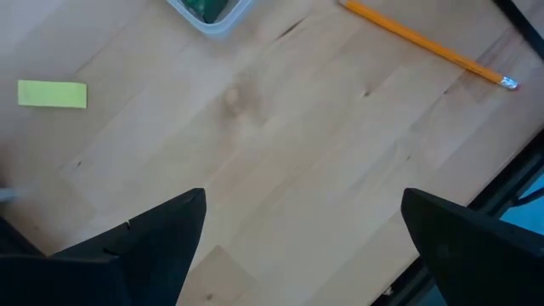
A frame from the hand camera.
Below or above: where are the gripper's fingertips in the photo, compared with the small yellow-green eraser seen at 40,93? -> below
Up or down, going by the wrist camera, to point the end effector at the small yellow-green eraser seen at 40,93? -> up
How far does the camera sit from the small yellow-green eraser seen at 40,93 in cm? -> 22.5
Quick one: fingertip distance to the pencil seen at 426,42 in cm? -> 22.6
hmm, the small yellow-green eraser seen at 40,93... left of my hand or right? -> left
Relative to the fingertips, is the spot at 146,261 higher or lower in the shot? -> lower
